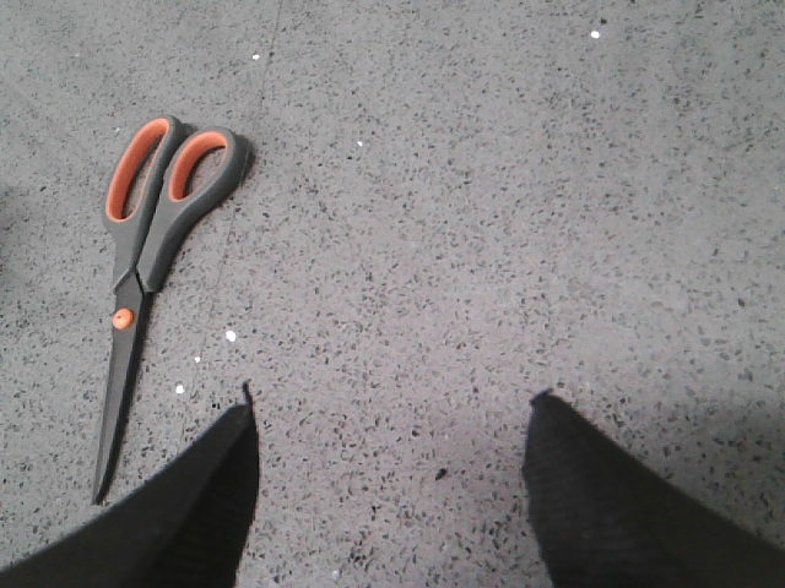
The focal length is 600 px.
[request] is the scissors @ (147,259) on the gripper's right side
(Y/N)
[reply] N
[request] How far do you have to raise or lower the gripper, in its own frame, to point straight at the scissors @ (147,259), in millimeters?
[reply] down: 23 millimeters
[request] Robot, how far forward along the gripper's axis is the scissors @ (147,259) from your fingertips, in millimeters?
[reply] ~185 millimeters
